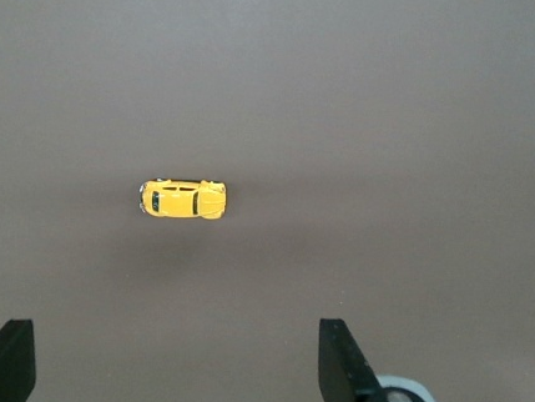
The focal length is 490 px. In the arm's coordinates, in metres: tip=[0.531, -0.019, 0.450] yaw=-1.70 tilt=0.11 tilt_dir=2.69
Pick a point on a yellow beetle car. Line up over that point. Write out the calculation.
Yellow beetle car: at (163, 197)
Going straight down, the gripper lands at: (212, 125)
Offset right in the picture ≈ -0.060 m
Offset up in the picture ≈ -0.084 m
Picture right, in the arm's axes = (cos(yaw), sin(yaw)) = (cos(-1.70), sin(-1.70)) = (-0.129, -0.992)
Picture up, in the arm's axes = (-sin(yaw), cos(yaw)) = (0.992, -0.129)
Move = offset right × picture right + offset up × picture up = -0.060 × (-0.129, -0.992) + (-0.084) × (0.992, -0.129) = (-0.076, 0.070) m
Target = tip + move = (0.531, -0.019) + (-0.076, 0.070) = (0.455, 0.051) m
Distance to move = √((-0.076)² + 0.070²) = 0.103 m
Already lined up (within 0.02 m)? 0.103 ≥ 0.02, so no
